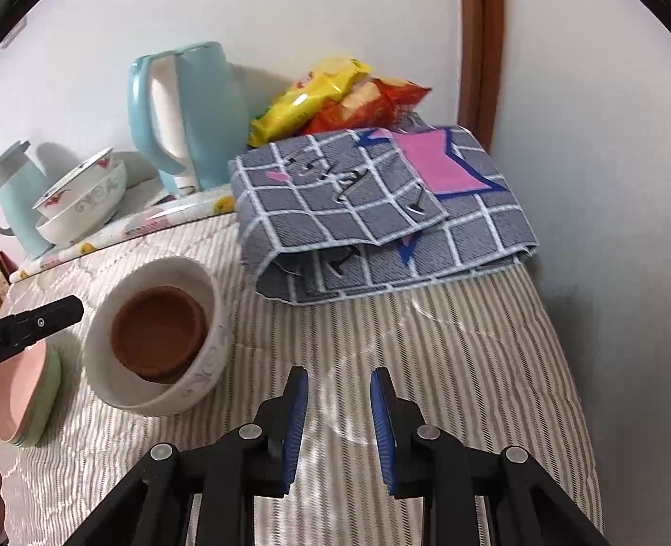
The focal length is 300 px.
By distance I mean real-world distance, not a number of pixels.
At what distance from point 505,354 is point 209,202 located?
0.333 metres

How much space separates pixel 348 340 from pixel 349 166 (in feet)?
0.534

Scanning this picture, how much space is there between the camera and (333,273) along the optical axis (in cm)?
23.9

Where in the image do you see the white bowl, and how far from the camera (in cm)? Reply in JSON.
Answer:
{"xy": [194, 382], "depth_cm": 14.8}

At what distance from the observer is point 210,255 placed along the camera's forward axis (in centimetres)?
28.9

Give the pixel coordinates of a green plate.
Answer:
(48, 396)

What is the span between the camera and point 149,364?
0.534ft

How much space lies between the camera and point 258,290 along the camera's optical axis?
0.208m

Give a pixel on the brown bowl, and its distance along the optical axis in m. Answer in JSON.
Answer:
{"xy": [157, 332], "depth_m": 0.184}

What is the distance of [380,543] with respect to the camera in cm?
11.8

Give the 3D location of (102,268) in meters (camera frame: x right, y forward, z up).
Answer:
(-0.313, 0.306, 0.014)

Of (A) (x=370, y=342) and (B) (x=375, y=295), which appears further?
(B) (x=375, y=295)

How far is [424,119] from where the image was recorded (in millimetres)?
467

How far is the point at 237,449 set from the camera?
6.5 cm

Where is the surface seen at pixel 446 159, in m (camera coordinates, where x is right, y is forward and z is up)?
(0.108, 0.262, 0.114)

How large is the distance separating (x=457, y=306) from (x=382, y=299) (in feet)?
0.206

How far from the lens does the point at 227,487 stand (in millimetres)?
51

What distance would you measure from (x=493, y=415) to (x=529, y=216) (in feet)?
1.110

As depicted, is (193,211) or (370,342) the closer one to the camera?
(370,342)

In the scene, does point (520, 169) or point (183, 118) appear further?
point (520, 169)
